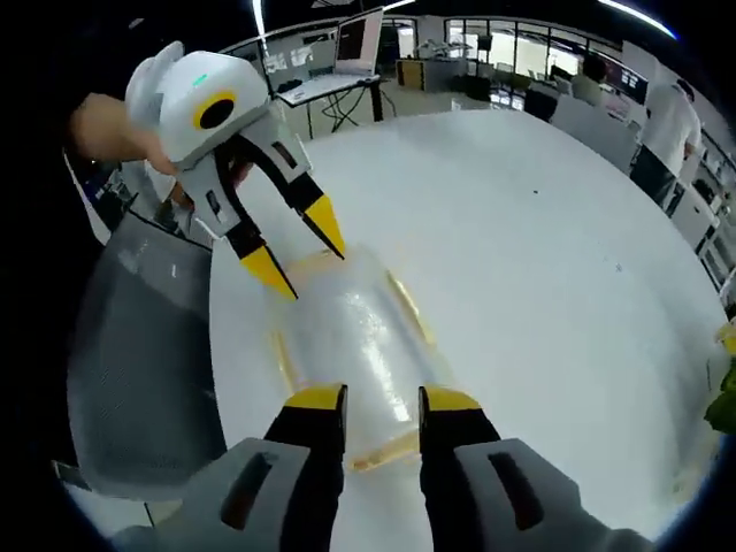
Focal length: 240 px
What's the depth to the spot at pixel (415, 193)?

I'd estimate 386 millimetres.

How far back from the lens is the spot at pixel (567, 275)?

Roughly 263 millimetres.

Next, the distance between the spot at pixel (280, 327) and the spot at pixel (399, 236).

Roughly 196 millimetres in a straight line.

Give me the range from the camera to the spot at pixel (392, 273).

Approximately 296 millimetres.

